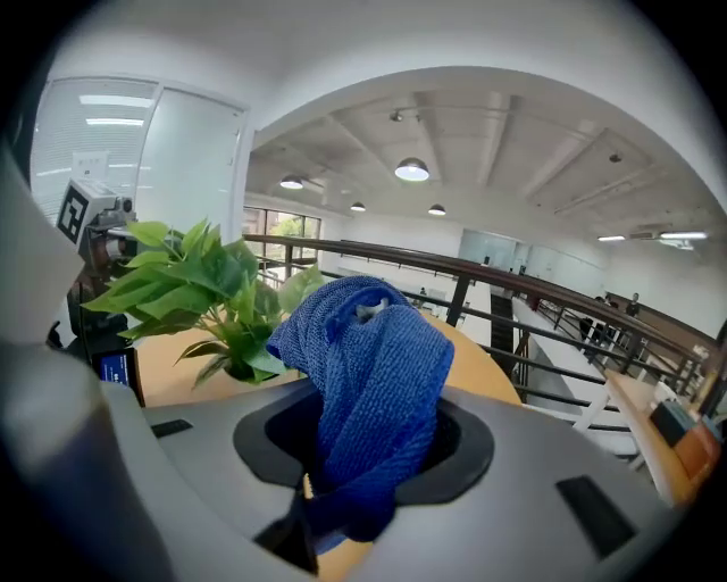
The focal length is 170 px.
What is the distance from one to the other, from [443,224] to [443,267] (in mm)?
5849

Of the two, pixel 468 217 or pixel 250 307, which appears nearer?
pixel 250 307

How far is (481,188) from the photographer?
459.7 centimetres

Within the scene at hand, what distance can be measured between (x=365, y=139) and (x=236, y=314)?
15.401 ft

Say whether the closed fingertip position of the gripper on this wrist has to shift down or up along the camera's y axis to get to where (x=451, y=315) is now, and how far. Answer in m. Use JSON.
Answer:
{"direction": "down", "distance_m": 0.072}

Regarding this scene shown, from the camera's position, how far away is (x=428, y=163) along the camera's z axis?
3.899 meters

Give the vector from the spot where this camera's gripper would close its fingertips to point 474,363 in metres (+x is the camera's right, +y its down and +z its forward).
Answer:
(0.318, 0.149, 0.313)

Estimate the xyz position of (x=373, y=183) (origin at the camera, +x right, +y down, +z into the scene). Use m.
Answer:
(0.305, -3.892, 5.572)

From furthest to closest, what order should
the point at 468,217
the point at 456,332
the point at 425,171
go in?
the point at 468,217 → the point at 425,171 → the point at 456,332

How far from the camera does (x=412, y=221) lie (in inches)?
237.41

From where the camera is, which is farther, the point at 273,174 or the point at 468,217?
the point at 468,217

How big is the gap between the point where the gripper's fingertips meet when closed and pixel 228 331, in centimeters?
19.4

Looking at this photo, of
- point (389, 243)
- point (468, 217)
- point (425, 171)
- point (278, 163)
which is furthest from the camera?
point (389, 243)

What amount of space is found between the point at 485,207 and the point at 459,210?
0.913m

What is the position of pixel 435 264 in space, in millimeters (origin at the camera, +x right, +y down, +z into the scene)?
(363, -142, 838)

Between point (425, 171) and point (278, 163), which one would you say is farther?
point (278, 163)

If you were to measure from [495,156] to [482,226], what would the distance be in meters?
2.627

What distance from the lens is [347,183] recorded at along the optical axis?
5.063 meters

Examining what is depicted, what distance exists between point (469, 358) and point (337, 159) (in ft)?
18.102

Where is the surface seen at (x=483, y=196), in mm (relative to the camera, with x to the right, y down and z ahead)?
(3990, -3228, 4669)

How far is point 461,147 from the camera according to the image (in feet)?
9.938

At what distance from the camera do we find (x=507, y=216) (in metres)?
4.529

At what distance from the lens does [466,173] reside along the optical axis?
413.6 cm

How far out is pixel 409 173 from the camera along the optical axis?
2.256 metres

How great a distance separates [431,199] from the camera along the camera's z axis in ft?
17.997

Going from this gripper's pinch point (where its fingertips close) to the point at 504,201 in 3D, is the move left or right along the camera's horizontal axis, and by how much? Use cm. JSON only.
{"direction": "right", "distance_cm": 466.1}

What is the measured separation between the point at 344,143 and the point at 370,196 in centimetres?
293.3
